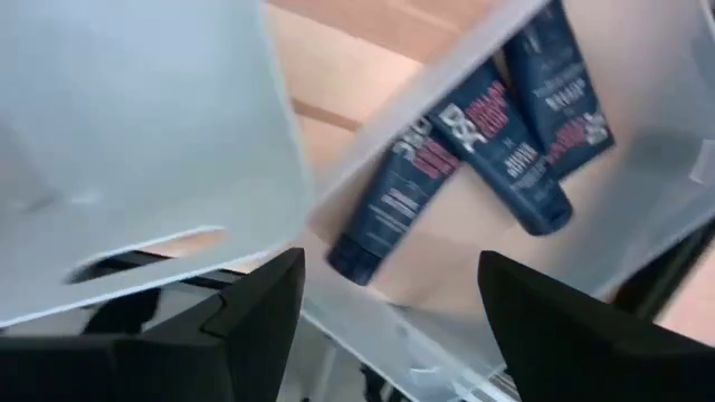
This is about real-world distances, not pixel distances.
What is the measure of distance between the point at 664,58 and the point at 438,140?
3.87 inches

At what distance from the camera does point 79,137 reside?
17.4 centimetres

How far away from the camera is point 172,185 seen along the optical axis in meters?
0.187

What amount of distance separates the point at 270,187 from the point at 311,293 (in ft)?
0.167

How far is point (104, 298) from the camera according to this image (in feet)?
0.393

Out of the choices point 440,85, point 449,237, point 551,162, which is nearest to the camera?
point 440,85

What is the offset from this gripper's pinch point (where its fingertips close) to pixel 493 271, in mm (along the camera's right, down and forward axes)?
(25, 0, -14)

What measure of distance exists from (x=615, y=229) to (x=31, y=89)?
0.966 ft

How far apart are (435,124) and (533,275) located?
0.108m

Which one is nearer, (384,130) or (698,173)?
(384,130)

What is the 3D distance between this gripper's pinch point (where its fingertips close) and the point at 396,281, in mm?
125

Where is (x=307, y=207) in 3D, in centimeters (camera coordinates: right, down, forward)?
(-1.6, 0.1, 11.5)

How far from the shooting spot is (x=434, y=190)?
7.53 inches

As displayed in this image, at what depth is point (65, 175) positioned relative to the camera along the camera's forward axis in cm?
17.9

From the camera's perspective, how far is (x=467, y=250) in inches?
9.04

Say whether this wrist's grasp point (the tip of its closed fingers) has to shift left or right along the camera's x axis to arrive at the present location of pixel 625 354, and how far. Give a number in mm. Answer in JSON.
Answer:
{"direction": "right", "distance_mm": 30}

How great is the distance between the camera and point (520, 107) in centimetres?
18.2

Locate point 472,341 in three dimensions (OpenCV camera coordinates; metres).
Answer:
(0.066, 0.081, 0.211)

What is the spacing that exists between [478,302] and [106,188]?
0.230 metres

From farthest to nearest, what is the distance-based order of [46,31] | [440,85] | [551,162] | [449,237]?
[449,237]
[551,162]
[46,31]
[440,85]

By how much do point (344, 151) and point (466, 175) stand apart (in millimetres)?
72

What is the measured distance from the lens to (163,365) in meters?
0.043

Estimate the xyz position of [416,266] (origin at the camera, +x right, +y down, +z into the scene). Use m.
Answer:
(0.036, 0.040, 0.228)

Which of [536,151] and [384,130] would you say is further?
[536,151]

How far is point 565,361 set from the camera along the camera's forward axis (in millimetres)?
68

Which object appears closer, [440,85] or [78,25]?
[440,85]

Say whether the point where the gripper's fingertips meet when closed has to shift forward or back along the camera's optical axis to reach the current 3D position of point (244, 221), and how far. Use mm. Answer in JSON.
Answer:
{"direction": "forward", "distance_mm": 33}
